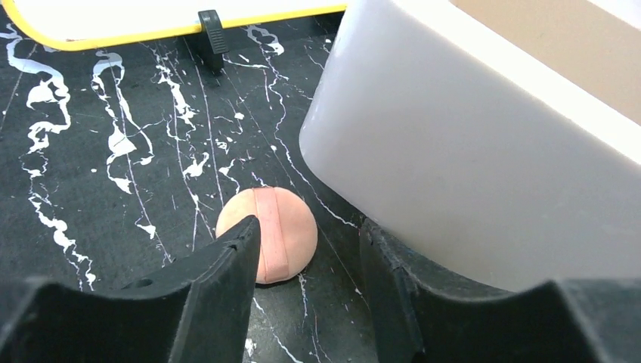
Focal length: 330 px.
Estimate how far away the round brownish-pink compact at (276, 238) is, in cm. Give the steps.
Actual size ≈ 5.8 cm
Endpoints: (237, 193), (303, 268)
Apparent size = √((303 − 237)² + (268 − 193)²) = 100 px
Depth = focal length × actual size / apparent size = 330 × 5.8 / 100 = 19.1 cm
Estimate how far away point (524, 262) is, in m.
0.099
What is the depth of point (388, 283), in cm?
8.7
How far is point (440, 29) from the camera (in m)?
0.075
